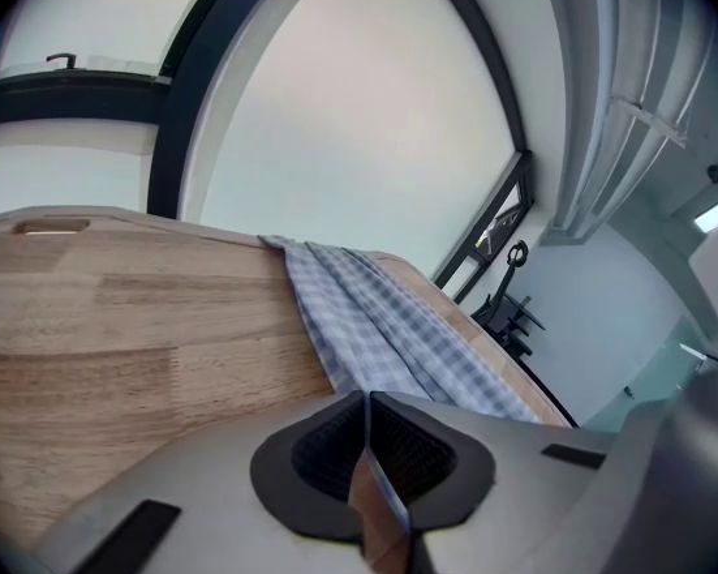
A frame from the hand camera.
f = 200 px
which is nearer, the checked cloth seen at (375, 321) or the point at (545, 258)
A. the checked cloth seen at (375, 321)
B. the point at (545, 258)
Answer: A. the checked cloth seen at (375, 321)
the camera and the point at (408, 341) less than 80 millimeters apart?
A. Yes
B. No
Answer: B. No
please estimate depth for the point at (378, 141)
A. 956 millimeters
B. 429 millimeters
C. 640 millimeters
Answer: C. 640 millimeters
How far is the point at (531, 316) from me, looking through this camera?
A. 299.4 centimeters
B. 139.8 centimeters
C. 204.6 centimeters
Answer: C. 204.6 centimeters
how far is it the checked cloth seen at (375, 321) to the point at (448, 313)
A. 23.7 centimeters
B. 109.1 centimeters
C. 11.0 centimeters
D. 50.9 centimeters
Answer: A. 23.7 centimeters
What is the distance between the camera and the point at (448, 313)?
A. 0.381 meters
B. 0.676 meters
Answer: A. 0.381 meters
